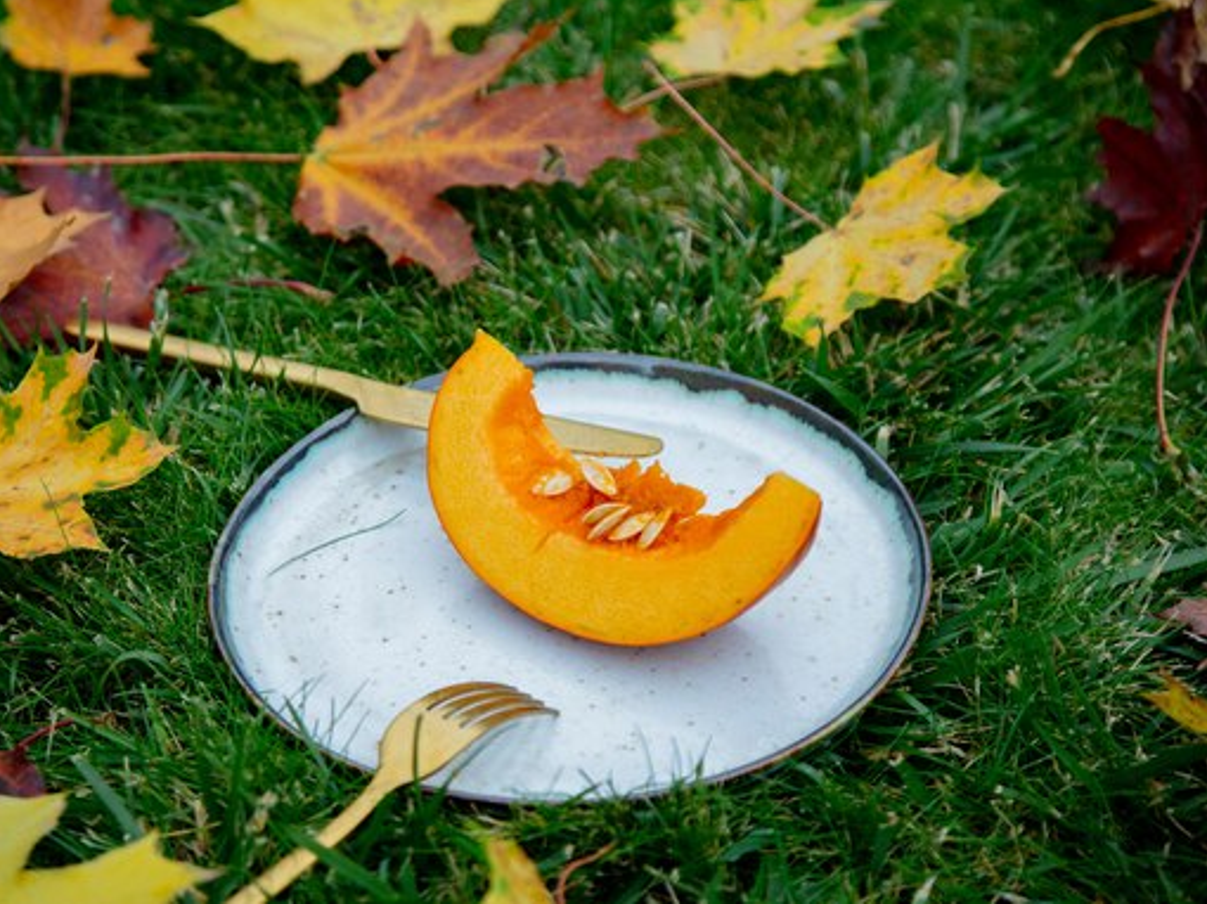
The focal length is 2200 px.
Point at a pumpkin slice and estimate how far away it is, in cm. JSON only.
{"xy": [597, 521], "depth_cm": 77.1}
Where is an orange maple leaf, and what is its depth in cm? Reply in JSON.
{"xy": [453, 147], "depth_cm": 95.0}
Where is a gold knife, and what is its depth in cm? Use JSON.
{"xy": [356, 389], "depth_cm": 84.7}
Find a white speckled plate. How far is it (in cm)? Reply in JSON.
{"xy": [623, 718], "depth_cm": 74.3}
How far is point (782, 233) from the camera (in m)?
0.974
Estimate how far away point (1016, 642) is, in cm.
78.8
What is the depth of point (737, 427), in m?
0.843
